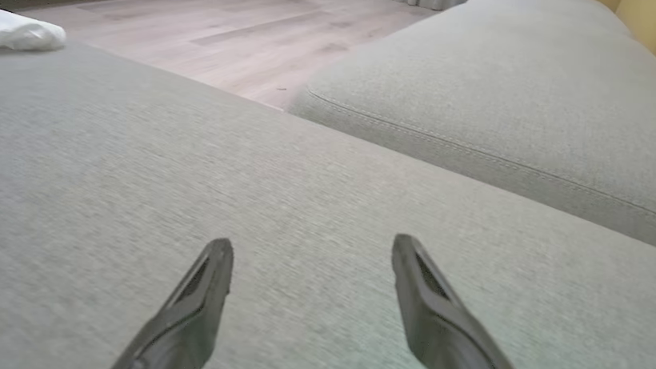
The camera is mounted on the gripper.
Out of pixel (34,182) and pixel (386,354), which one is the farther away? Answer in a sentence.
Seen from the camera, of pixel (34,182) and pixel (386,354) the further one is pixel (34,182).
What's the distance from my viewpoint to pixel (430,311)? Answer in a sentence.
The distance from the camera to pixel (430,311) is 8.1 centimeters.
What's the camera's distance to pixel (440,194)? Answer in a sentence.
In camera coordinates, pixel (440,194) has a depth of 22.9 centimeters.
How far off is pixel (558,318) from whoever took this picture? Answer in a sentence.
The z-distance from the camera to pixel (558,318) is 15.5 centimeters.
